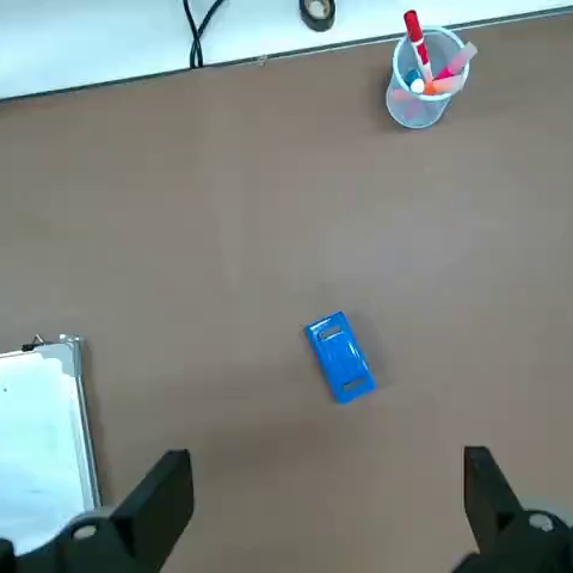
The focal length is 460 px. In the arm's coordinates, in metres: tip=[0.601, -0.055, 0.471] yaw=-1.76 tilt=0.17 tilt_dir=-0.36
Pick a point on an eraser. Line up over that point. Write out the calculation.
Eraser: at (338, 357)
Where the gripper would land: (342, 348)
Error right in the image ≈ -0.005 m
Error up in the image ≈ -0.011 m
Image right, in the arm's axes = (cos(yaw), sin(yaw)) = (cos(-1.76), sin(-1.76)) = (-0.188, -0.982)
Image up, in the arm's axes = (-sin(yaw), cos(yaw)) = (0.982, -0.188)
Move = error right * image right + error up * image up = -0.005 * (-0.188, -0.982) + (-0.011) * (0.982, -0.188) = (-0.010, 0.007) m
New position = tip + move = (0.601, -0.055) + (-0.010, 0.007) = (0.591, -0.048) m
Length of the move = sqrt((-0.010)^2 + 0.007^2) = 0.012 m
Lined up before the move (within 0.02 m)? 0.012 < 0.02, so yes
